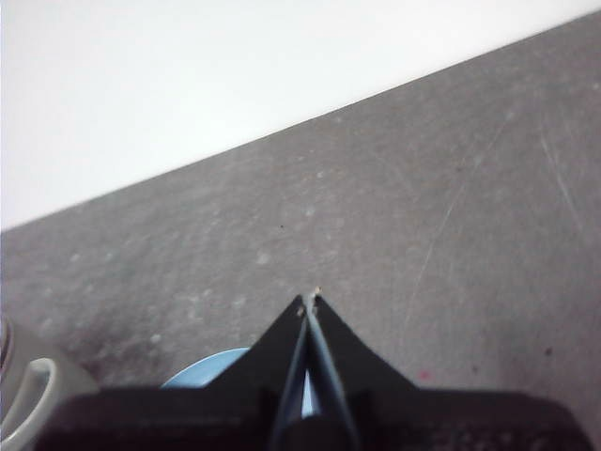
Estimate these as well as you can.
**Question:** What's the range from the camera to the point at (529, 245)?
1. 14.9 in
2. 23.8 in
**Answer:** 1

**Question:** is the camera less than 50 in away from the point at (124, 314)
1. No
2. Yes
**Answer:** 2

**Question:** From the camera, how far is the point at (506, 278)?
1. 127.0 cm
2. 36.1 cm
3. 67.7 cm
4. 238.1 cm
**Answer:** 2

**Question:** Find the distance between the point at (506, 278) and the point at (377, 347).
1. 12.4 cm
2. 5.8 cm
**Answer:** 1

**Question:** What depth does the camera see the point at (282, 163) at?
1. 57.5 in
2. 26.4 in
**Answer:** 2

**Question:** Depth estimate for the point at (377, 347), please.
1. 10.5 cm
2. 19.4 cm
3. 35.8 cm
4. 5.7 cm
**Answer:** 3

